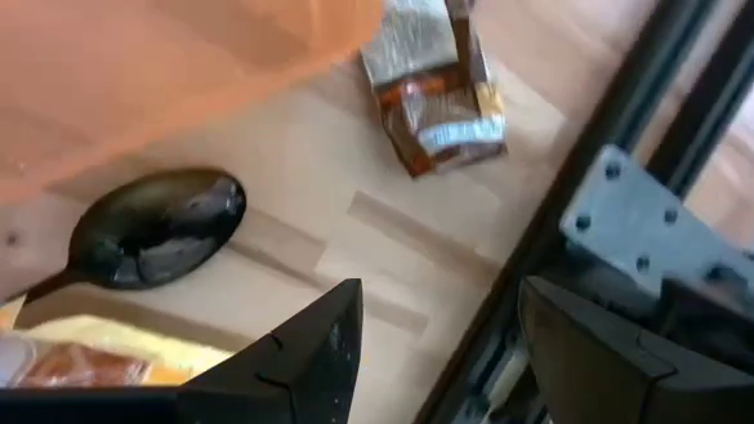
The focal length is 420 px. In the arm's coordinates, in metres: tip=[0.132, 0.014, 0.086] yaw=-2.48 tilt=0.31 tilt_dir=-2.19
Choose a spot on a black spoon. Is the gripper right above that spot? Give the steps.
Black spoon: pixel (148, 232)
Spot straight below the gripper: (372, 212)
Offset right in the image ≈ -0.093 m
Offset up in the image ≈ 0.001 m
Image right, in the arm's axes = (cos(yaw), sin(yaw)) = (cos(-2.48), sin(-2.48)) = (-0.789, -0.614)
Image up, in the arm's axes = (-sin(yaw), cos(yaw)) = (0.614, -0.789)
Move = offset right · image right + offset up · image up = -0.093 · (-0.789, -0.614) + 0.001 · (0.614, -0.789) = (0.074, 0.056) m
Target = tip + move = (0.132, 0.014) + (0.074, 0.056) = (0.206, 0.070) m
Length of the move = √(0.074² + 0.056²) = 0.093 m
Lined up (within 0.02 m)? 0.093 ≥ 0.02, so no
